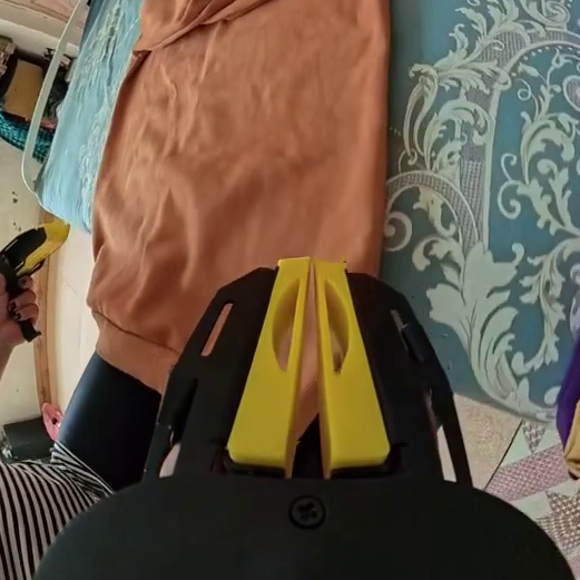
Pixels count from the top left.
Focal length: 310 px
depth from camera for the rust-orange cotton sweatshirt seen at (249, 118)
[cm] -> 33.2 centimeters.
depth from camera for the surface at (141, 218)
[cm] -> 44.8 centimeters.
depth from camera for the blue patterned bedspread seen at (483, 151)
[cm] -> 20.2 centimeters.
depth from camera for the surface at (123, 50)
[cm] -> 59.9 centimeters.
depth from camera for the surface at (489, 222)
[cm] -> 20.2 centimeters.
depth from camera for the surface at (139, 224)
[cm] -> 45.0 centimeters.
